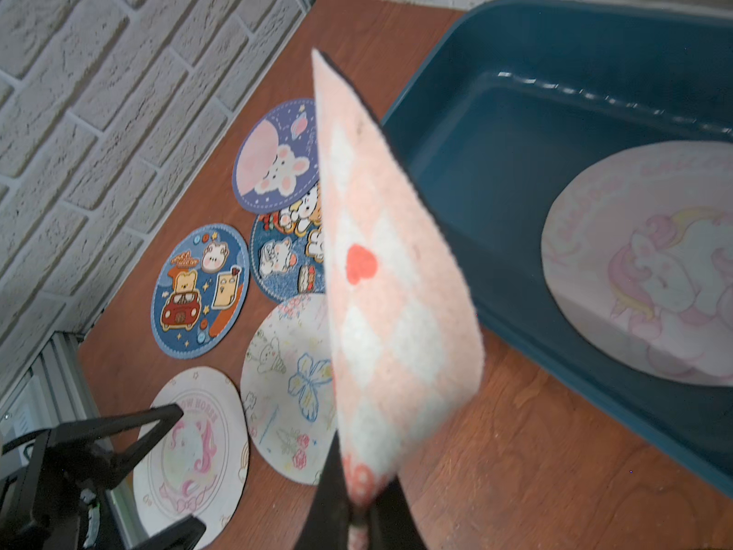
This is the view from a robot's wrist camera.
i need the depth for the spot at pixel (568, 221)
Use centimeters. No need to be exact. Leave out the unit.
27

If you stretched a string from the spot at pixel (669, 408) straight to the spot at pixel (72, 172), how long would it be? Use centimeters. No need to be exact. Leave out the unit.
73

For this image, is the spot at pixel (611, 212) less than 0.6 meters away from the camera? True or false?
true

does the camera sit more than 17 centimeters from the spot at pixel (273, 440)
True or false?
true

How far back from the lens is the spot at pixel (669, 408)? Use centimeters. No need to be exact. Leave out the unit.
22

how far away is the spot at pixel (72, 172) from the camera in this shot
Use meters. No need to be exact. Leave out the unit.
0.45

